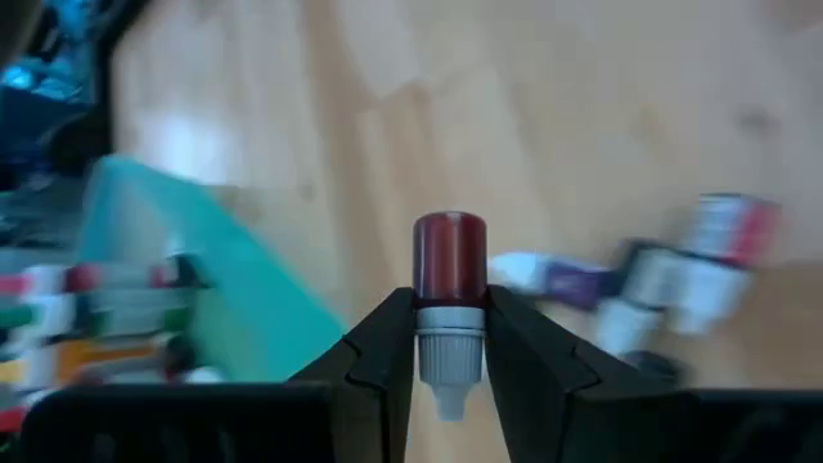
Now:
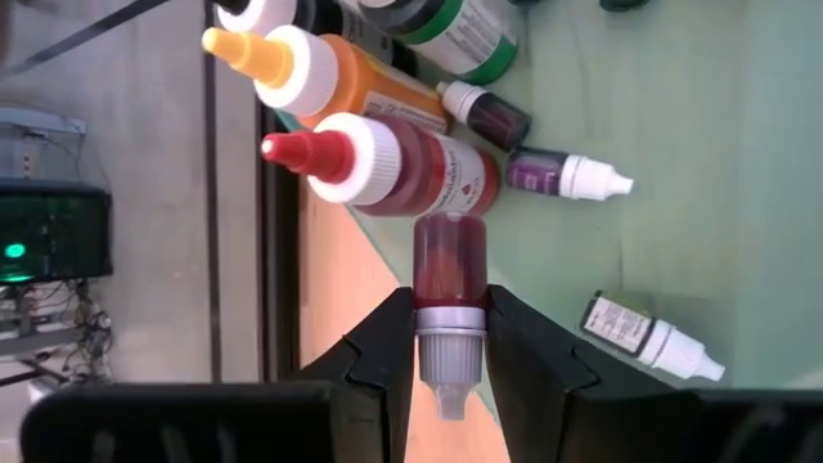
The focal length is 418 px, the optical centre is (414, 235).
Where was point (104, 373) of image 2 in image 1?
out of view
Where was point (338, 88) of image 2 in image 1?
[57, 370]
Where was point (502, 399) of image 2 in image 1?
on the gripper
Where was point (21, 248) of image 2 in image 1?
out of view
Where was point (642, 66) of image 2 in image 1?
[227, 312]
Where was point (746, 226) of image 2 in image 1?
hidden
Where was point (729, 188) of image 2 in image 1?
[258, 373]
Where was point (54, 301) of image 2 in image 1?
out of view
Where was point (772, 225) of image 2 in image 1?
hidden
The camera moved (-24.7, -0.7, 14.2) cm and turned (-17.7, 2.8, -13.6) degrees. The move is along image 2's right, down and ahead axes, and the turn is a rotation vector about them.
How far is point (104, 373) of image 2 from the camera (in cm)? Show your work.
Match in image 1: out of view, so can't triangulate
Depth by eye: about 216.5 cm
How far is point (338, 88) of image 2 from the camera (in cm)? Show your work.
Match in image 1: (57, 370)
Lens distortion: small
With the camera's turn undone = (57, 370) rotated by (17.7, -2.8, 13.6) degrees = (21, 150)
Shift in x = 21 - 338 = -317 px
Pixels from centre = 21 - 414 = -393 px
Depth = (focal length * move right - pixels from centre * move ahead) / shift = (418 * (-24.7) - (-393) * 14.2) / (-317) = (-10324.6 - (-5580.6)) / (-317) = -4744 / (-317) = 15.0 cm
